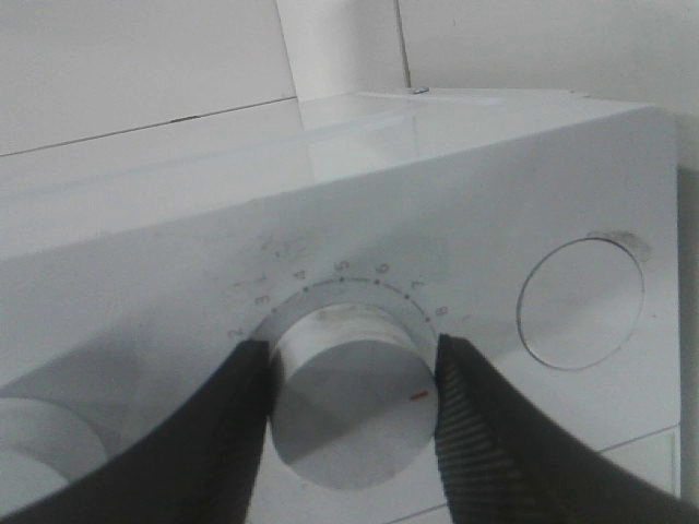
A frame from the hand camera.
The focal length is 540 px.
required lateral move for the round button @ (581,299):
Right.
the round button @ (581,299) approach-axis distance ahead of gripper:
1.1 inches.
